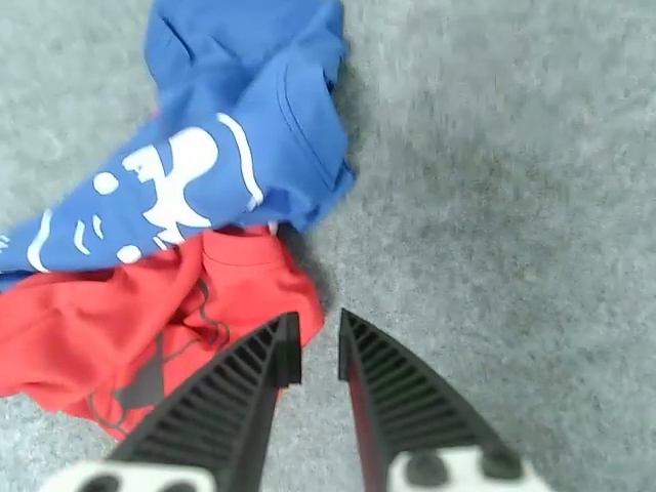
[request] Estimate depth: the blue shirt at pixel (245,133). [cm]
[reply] 23.3cm
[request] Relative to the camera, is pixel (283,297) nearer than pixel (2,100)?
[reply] Yep
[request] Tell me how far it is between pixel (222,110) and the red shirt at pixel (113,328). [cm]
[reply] 12.8cm
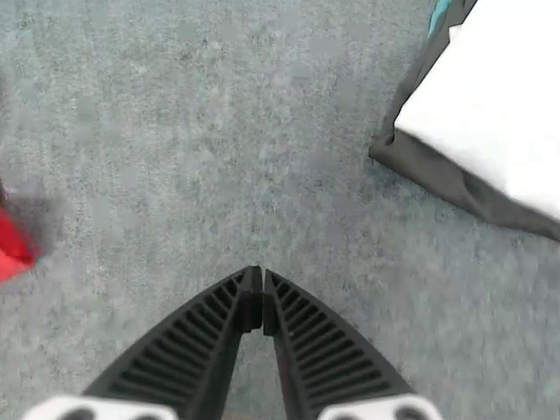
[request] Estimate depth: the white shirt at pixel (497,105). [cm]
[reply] 25.1cm
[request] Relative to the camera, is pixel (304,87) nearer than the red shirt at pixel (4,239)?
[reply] Nope
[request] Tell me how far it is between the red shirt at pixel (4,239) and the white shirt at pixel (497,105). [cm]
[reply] 31.1cm
